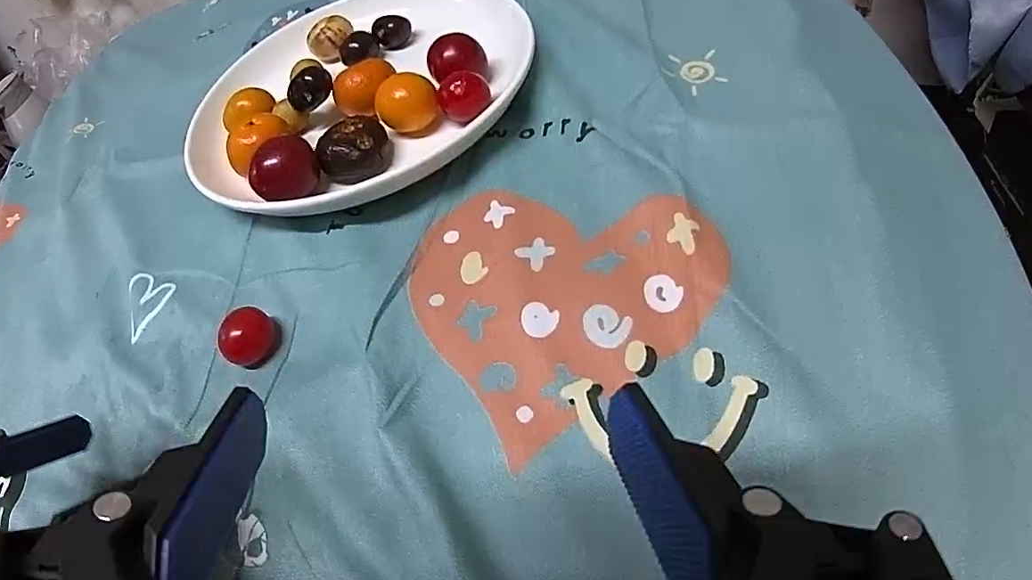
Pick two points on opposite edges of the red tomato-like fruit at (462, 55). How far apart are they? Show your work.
Real size: about 3.6 cm
Opposite edges: (427, 59), (484, 53)
Size in the image = sqrt((484 - 427)^2 + (59 - 53)^2) = 57 px
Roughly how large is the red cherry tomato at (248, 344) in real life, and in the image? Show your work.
Real size: about 3.1 cm
Opposite edges: (248, 306), (248, 367)
Size in the image = 367 - 306 = 61 px
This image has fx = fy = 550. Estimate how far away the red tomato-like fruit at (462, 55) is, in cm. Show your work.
Distance = focal length * real size / size in the image = 550 * 3.6 / 57 = 34.7 cm
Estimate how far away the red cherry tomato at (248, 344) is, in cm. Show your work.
Distance = focal length * real size / size in the image = 550 * 3.1 / 61 = 28.0 cm
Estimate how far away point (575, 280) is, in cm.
24.2
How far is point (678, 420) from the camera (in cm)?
18.9
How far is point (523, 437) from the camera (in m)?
0.205
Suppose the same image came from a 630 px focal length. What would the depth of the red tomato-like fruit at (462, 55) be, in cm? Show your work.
Distance = focal length * real size / size in the image = 630 * 3.6 / 57 = 39.8 cm
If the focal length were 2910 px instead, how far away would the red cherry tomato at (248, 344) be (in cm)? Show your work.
Distance = focal length * real size / size in the image = 2910 * 3.1 / 61 = 147.9 cm
